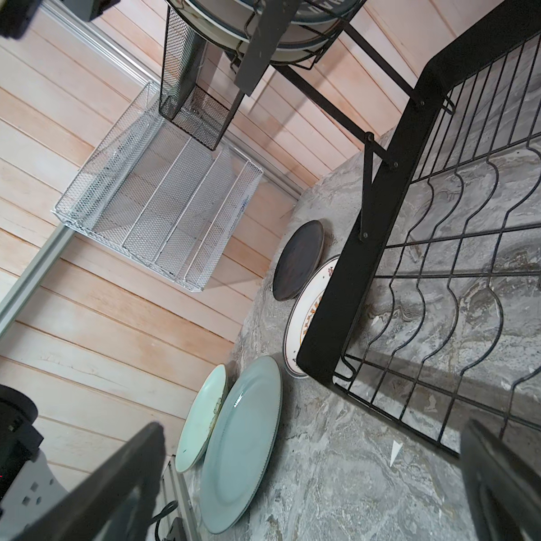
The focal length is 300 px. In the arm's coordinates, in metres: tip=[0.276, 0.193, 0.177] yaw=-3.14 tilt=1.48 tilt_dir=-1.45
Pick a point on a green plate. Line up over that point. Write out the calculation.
Green plate: at (246, 427)
Where the gripper would land: right of the image
Gap right in the image ≈ -0.354 m
Gap up in the image ≈ 0.204 m
Image right, in the arm's axes = (cos(yaw), sin(yaw)) = (cos(-3.14), sin(-3.14)) = (-1.000, -0.002)
Image up, in the arm's axes = (-sin(yaw), cos(yaw)) = (0.002, -1.000)
Move = gap right · image right + gap up · image up = -0.354 · (-1.000, -0.002) + 0.204 · (0.002, -1.000) = (0.354, -0.203) m
New position = tip + move = (0.276, 0.193) + (0.354, -0.203) = (0.630, -0.010) m
Distance to move = √(0.354² + (-0.203)²) = 0.408 m
Already lined up (within 0.02 m)? 0.408 ≥ 0.02, so no
